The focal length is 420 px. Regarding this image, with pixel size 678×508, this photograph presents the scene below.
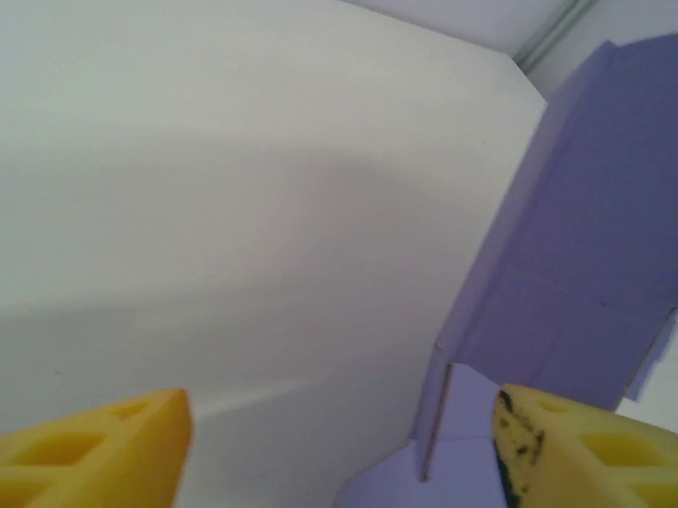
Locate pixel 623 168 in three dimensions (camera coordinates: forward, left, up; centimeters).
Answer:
(8.7, -6.1, 1.8)

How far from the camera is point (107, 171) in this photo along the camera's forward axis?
23.8 cm

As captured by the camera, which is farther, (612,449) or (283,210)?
(283,210)

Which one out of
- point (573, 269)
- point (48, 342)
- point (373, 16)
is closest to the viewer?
point (573, 269)

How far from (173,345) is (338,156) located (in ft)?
0.688

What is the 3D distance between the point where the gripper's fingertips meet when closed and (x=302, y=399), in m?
0.135

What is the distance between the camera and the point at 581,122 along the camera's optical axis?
0.089 metres

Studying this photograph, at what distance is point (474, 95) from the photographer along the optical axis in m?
0.566

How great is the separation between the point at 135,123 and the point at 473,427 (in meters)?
0.290

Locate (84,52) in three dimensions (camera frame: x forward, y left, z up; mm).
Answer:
(278, 170, 137)

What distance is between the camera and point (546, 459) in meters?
0.069

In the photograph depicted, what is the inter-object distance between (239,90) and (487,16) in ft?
1.706

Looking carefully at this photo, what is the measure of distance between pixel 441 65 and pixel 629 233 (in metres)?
0.552

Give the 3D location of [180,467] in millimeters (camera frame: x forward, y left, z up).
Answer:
(91, 34, -47)

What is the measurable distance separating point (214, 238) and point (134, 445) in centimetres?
18.6

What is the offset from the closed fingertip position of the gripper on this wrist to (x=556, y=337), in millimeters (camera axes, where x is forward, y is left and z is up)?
(1, -48, 16)

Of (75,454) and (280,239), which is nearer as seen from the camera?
(75,454)

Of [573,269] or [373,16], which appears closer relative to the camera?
[573,269]

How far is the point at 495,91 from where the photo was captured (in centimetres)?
61.5

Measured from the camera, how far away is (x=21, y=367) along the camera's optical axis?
6.69 inches

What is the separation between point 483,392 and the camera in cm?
28.0

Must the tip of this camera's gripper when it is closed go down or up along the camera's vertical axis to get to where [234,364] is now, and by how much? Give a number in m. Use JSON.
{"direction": "down", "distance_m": 0.022}

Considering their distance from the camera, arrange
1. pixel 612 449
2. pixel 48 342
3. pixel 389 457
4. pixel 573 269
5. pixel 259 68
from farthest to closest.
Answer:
pixel 259 68 → pixel 389 457 → pixel 48 342 → pixel 573 269 → pixel 612 449

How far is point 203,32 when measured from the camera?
1.161ft

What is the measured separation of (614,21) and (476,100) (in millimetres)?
332

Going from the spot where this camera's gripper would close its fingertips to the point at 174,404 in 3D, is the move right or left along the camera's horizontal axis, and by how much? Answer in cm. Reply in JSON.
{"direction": "left", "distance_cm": 3.6}

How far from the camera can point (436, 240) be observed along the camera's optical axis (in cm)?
34.9
